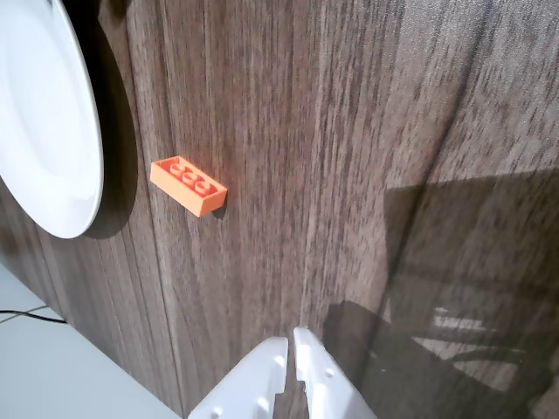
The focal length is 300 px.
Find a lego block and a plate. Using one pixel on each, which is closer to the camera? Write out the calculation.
Lego block: at (175, 175), depth: about 15.1 cm
Plate: at (51, 148), depth: about 23.1 cm
Comparison: 15.1 < 23.1
Answer: lego block
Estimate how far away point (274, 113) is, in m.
0.121
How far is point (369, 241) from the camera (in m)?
0.117
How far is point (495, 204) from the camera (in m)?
0.090
